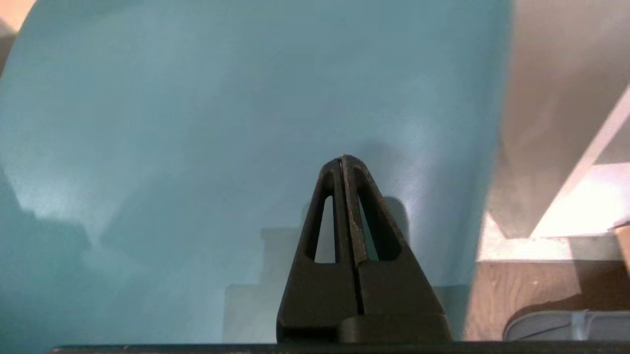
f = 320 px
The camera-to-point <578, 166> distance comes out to 17.9 inches.
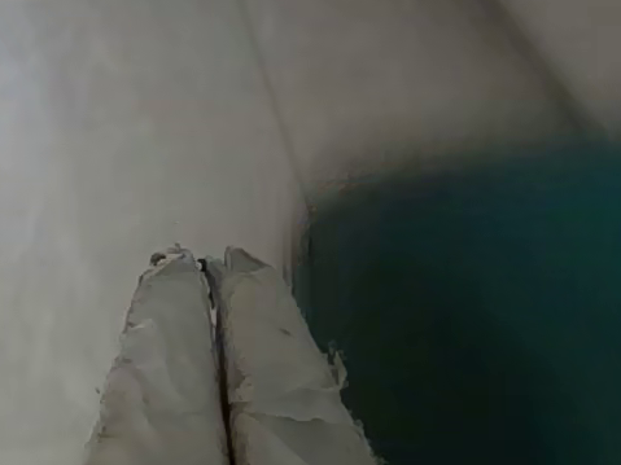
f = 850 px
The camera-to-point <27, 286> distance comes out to 40.0 inches.
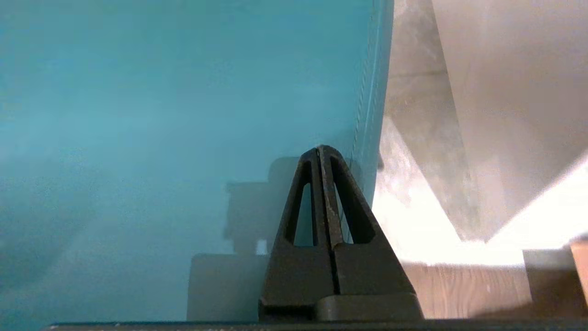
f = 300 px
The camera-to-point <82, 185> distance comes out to 7.0 inches.
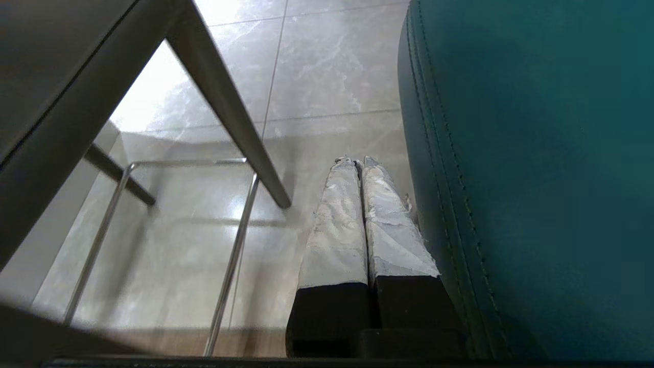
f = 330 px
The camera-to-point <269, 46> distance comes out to 48.8 inches.
